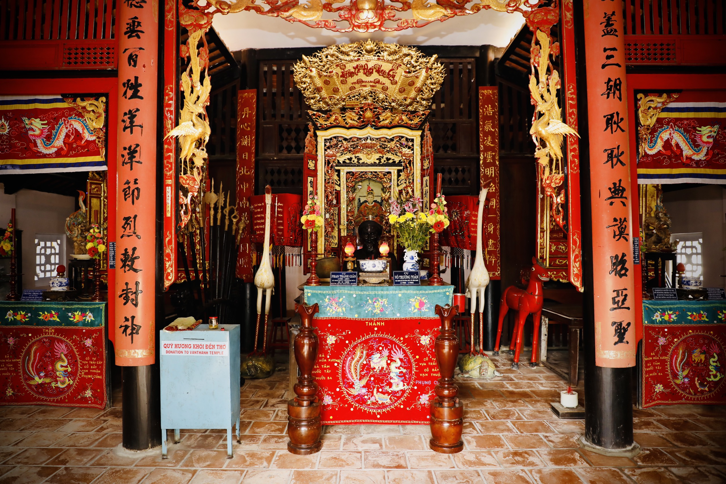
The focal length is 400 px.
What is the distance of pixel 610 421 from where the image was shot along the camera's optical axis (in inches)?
114

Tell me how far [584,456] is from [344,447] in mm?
1702

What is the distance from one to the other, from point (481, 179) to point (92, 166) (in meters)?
4.57

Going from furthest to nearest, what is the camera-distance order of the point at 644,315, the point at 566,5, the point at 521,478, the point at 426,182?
the point at 426,182
the point at 644,315
the point at 566,5
the point at 521,478

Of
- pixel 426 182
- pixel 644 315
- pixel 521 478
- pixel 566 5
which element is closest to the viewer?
pixel 521 478

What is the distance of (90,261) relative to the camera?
5551 mm

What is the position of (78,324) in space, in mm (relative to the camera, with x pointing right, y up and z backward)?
(-2663, -775, -3779)

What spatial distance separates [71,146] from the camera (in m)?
3.34

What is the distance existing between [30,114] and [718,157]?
18.9 feet

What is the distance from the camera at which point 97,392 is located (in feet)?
12.3

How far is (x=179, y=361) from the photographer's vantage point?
2.88 meters

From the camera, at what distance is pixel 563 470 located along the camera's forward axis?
2.67 m

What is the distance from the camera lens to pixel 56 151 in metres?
3.35

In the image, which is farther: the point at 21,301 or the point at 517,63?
the point at 517,63

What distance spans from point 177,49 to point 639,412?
4.99 metres

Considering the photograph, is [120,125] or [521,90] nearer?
[120,125]

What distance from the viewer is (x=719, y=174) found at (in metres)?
3.38

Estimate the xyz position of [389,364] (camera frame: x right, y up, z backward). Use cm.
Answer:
(22, -99, -326)

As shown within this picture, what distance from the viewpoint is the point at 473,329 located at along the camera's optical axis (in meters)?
4.90

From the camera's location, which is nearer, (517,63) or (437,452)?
(437,452)

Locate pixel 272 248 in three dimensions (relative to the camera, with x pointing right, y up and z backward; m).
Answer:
(-1.15, -0.09, -5.18)

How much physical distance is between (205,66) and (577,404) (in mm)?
4307

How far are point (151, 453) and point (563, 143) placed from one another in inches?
152
